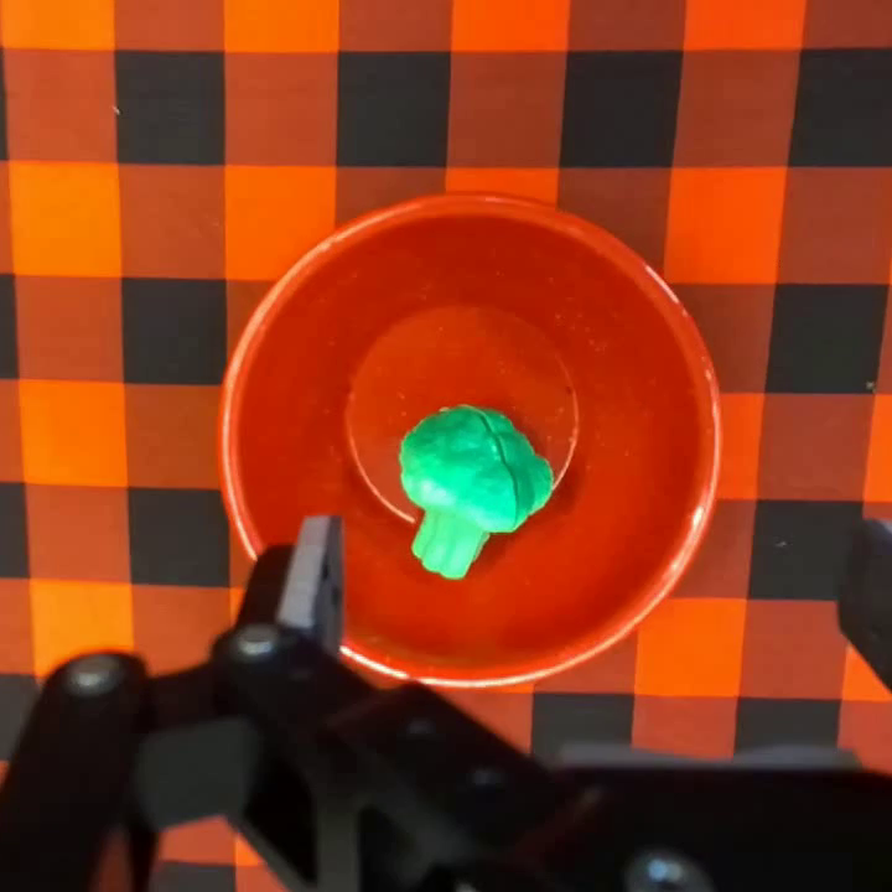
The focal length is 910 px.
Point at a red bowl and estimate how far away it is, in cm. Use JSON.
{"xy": [478, 265], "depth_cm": 31.7}
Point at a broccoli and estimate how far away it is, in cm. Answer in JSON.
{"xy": [477, 476], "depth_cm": 29.8}
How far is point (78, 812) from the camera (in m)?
0.087
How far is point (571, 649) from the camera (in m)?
0.303
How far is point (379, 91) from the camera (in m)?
0.333
